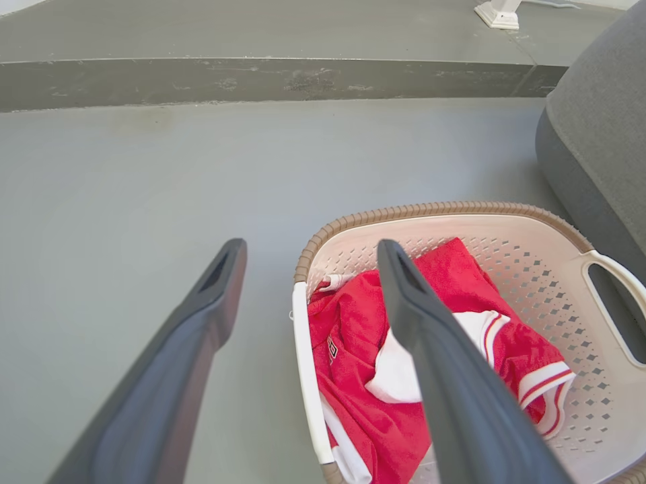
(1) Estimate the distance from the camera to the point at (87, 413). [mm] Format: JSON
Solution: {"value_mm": 286}
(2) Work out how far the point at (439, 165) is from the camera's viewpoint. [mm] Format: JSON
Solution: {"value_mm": 525}
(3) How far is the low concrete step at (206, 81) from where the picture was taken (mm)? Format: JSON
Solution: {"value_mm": 465}
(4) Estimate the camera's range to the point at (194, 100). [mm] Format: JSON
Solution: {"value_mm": 485}
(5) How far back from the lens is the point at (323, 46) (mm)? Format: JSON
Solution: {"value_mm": 502}
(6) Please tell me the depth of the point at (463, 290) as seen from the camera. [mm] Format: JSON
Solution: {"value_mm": 322}
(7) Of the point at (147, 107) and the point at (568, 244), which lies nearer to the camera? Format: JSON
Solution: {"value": "point at (568, 244)"}
